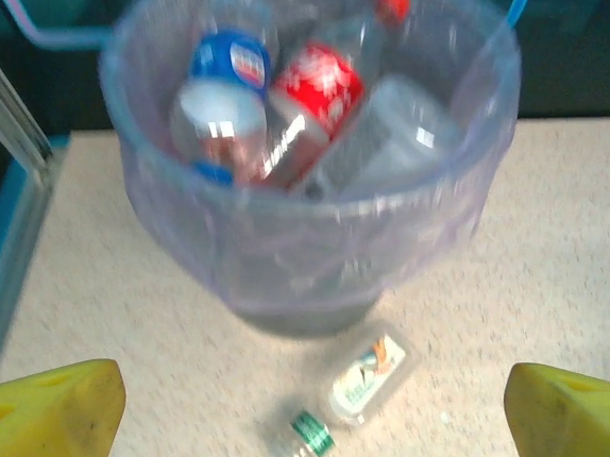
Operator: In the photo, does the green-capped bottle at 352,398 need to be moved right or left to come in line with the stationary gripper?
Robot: left
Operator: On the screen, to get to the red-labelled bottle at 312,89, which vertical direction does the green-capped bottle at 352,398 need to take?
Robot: up
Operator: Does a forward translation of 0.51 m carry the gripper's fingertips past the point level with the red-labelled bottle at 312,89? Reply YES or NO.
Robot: YES
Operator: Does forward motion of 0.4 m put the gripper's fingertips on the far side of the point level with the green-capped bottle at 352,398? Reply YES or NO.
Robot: YES
